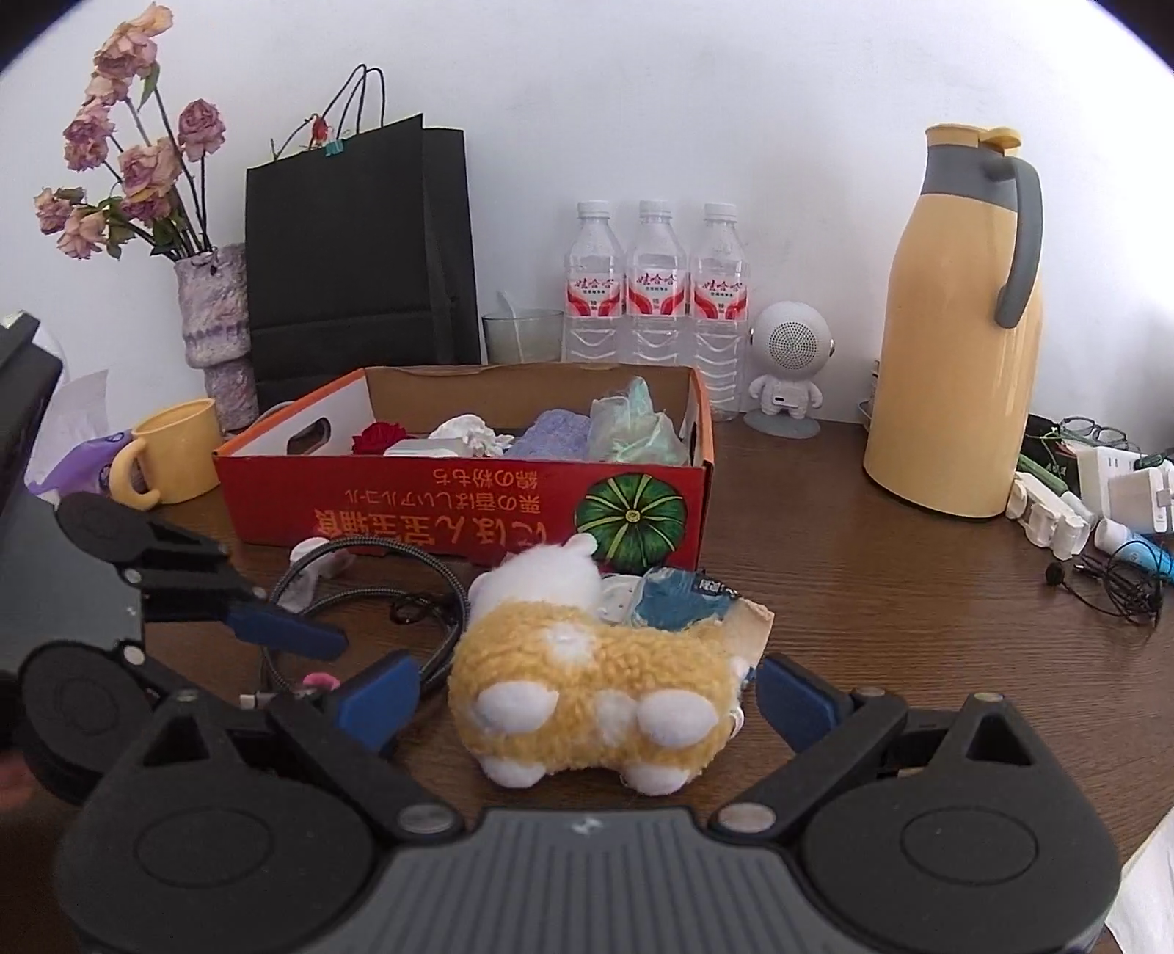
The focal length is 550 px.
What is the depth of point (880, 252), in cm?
46.7
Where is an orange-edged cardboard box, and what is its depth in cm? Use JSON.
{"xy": [291, 475], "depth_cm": 30.3}
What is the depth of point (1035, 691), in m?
0.202
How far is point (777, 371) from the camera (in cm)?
49.9
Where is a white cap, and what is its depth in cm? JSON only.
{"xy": [715, 210], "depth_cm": 45.3}
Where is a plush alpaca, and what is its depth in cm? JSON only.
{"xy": [552, 690], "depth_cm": 16.5}
